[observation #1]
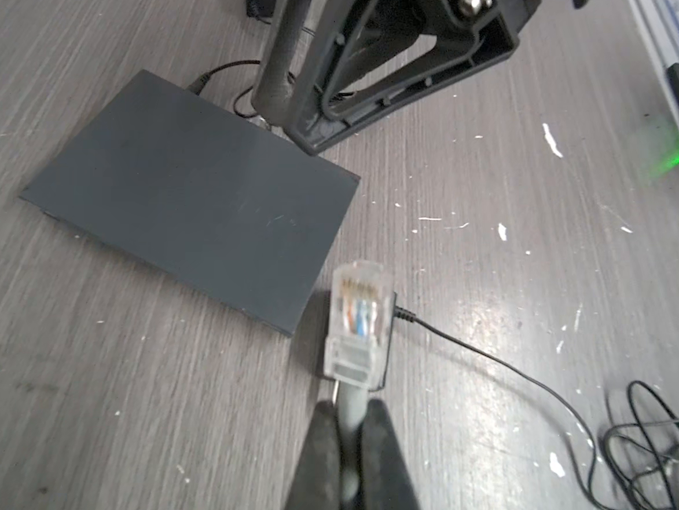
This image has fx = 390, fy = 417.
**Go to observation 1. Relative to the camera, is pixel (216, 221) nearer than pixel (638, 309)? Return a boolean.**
true

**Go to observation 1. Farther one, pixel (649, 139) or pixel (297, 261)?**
pixel (649, 139)

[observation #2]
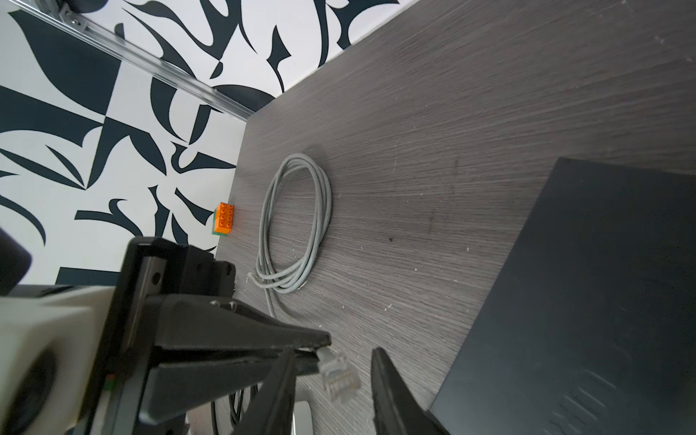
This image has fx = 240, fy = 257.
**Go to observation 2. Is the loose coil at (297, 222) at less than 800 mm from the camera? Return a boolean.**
true

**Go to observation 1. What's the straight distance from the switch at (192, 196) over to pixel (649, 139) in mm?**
412 mm

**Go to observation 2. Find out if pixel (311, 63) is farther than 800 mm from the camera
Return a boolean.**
false

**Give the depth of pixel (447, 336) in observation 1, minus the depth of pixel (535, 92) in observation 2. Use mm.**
69 mm

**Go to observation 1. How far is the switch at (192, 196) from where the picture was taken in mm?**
224 mm

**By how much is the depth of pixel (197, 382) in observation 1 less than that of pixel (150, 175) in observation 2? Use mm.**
407 mm

